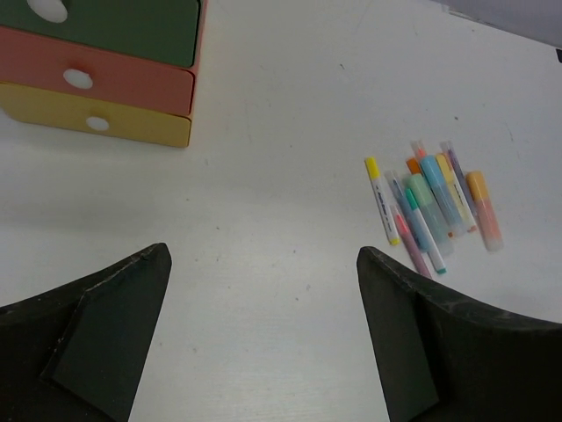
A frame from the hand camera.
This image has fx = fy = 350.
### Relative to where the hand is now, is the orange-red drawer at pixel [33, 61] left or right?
Left

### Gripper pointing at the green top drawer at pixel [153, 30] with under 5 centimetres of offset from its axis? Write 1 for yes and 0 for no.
0

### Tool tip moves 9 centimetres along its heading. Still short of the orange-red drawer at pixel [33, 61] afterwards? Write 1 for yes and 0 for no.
1

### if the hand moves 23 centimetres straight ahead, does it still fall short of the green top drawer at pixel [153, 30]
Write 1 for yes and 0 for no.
0

